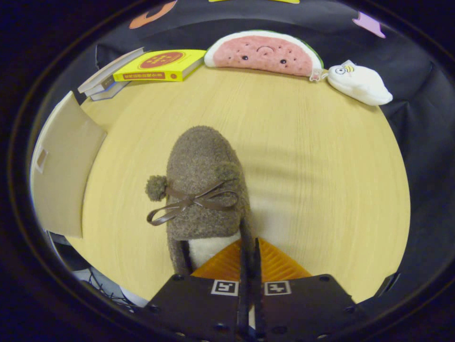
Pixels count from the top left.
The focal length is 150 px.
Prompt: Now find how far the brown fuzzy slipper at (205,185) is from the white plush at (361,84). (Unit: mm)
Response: 433 mm

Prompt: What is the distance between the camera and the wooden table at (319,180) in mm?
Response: 192 mm

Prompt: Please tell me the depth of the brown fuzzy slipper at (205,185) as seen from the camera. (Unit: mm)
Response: 127 mm

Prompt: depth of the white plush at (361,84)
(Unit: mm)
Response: 202 mm

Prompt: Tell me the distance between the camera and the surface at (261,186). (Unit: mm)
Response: 195 mm

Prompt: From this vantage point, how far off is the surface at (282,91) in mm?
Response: 277 mm

